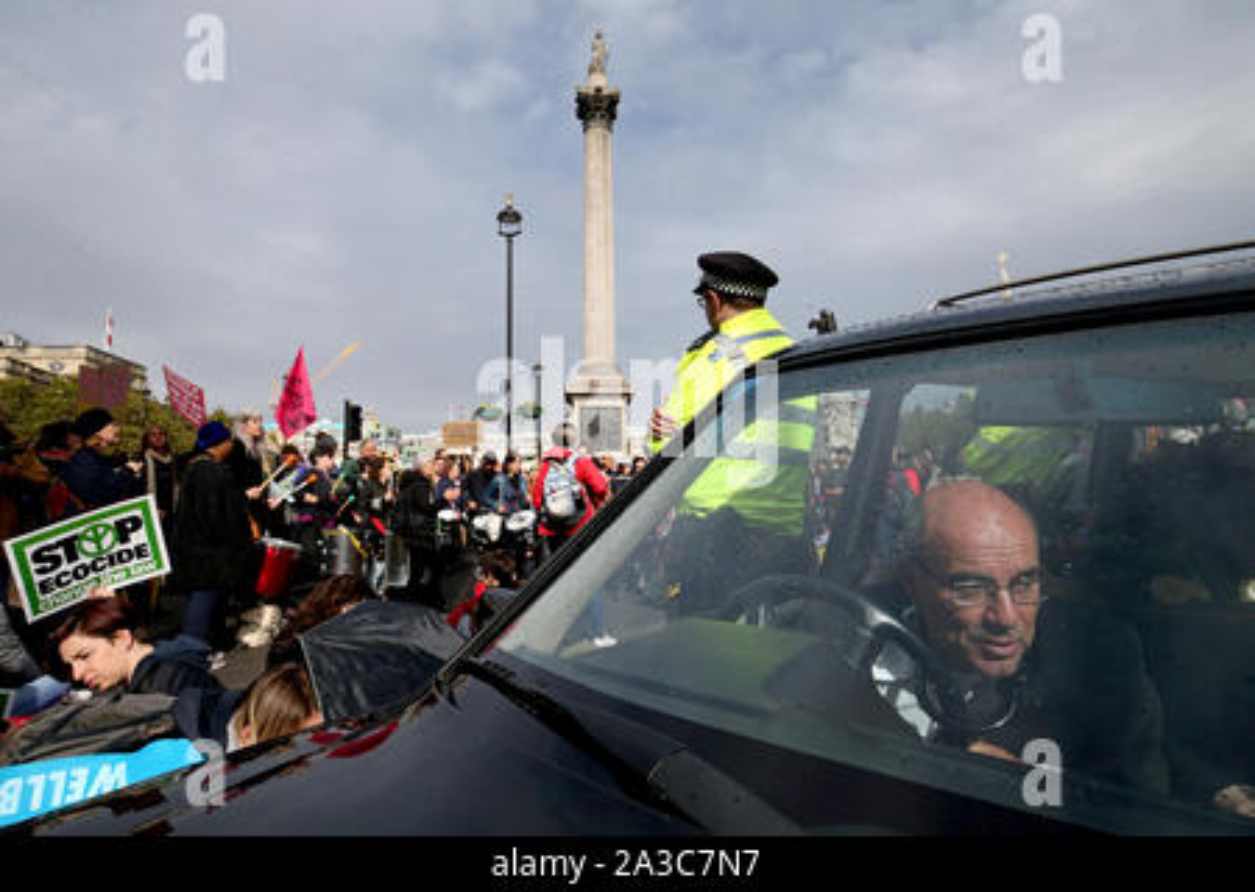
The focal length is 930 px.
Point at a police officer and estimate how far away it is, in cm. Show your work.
Pixel: (740, 478)
Endpoints: (737, 255), (737, 586)
Size in pixels = 586 - 255 = 331 px
Actual size: about 112.0 cm
Depth = focal length * actual size / size in pixels = 930 * 112.0 / 331 = 314.7 cm
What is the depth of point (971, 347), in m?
2.544
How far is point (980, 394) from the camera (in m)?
2.524
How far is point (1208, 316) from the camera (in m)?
2.140
